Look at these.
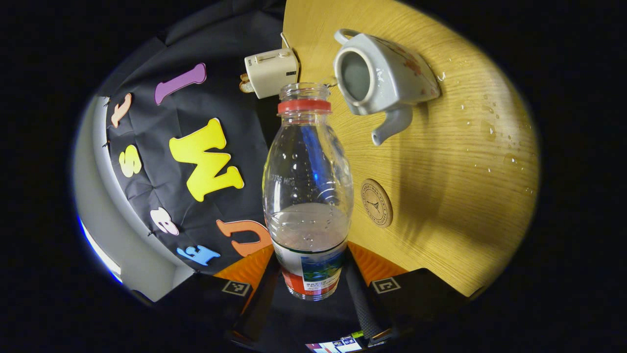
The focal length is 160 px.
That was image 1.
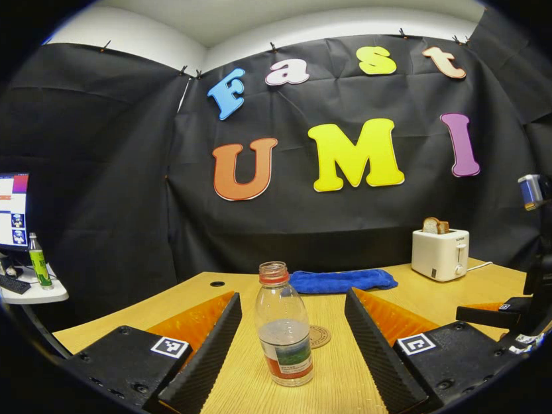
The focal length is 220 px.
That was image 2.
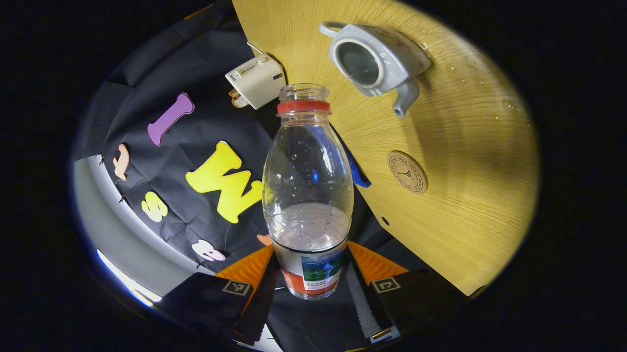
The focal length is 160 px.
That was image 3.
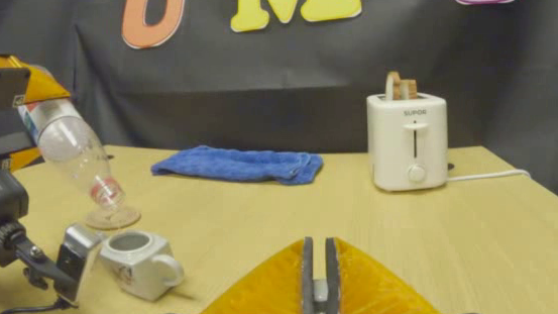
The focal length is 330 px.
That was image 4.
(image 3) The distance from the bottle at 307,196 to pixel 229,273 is 8.3 cm.
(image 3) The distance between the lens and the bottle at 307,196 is 8.4 cm.
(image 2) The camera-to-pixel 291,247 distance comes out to 74.1 cm.
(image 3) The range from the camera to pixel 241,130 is 55.1 cm.
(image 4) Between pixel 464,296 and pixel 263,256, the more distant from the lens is pixel 263,256.
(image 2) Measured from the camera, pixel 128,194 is 71.1 cm away.
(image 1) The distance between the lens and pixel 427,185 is 13.8 cm.
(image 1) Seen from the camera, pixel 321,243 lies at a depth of 8.9 cm.
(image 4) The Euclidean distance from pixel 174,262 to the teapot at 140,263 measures 2.9 cm.
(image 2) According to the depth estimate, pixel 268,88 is 86.4 cm from the camera.
